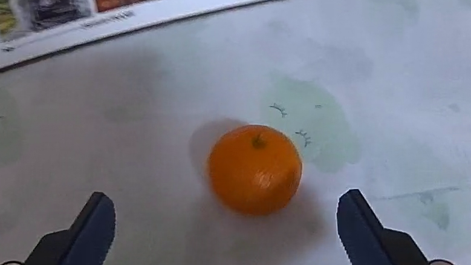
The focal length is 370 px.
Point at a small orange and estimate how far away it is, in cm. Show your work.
Location: (254, 167)
Opposite edges: (208, 170), (302, 170)
Size in the image = 302 - 208 = 94 px
Real size ~ 3.9 cm
Distance = focal length * real size / size in the image = 370 * 3.9 / 94 = 15.4 cm
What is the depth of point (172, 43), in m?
0.24
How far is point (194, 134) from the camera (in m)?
0.19
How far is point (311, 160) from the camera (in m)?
0.18
